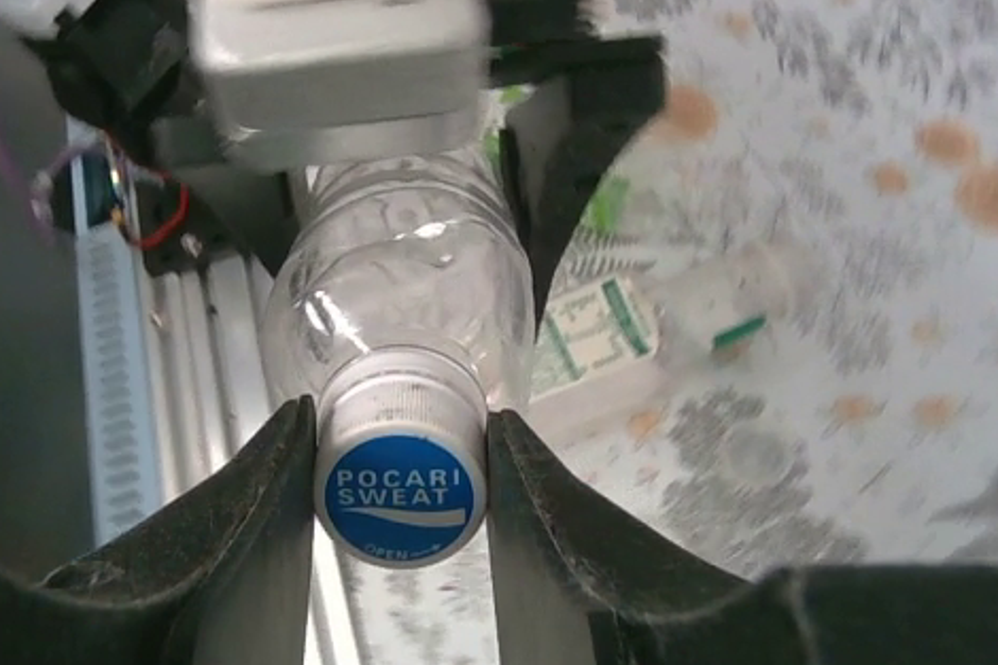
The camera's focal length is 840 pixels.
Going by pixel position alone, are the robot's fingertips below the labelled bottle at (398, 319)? Yes.
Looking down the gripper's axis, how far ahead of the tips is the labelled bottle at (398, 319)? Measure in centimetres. 2.0 centimetres ahead.
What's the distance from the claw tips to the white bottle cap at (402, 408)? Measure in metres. Roughly 0.018 metres.
